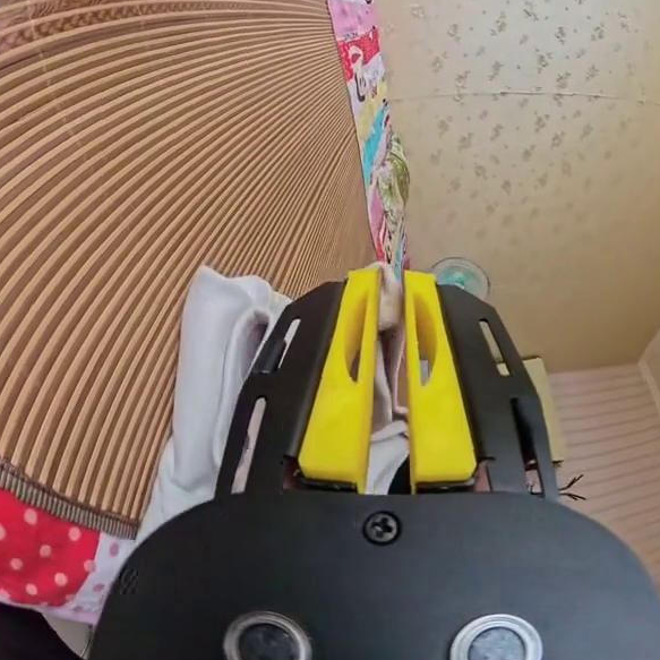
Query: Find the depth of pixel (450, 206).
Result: 1.95 m
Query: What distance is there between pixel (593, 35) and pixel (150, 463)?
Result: 2.39 m
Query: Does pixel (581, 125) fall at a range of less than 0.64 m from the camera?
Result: no
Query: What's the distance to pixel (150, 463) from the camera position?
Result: 0.30 m
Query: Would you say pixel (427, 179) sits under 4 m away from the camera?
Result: yes
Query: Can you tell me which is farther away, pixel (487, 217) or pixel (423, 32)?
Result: pixel (487, 217)
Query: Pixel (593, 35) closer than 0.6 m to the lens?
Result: no
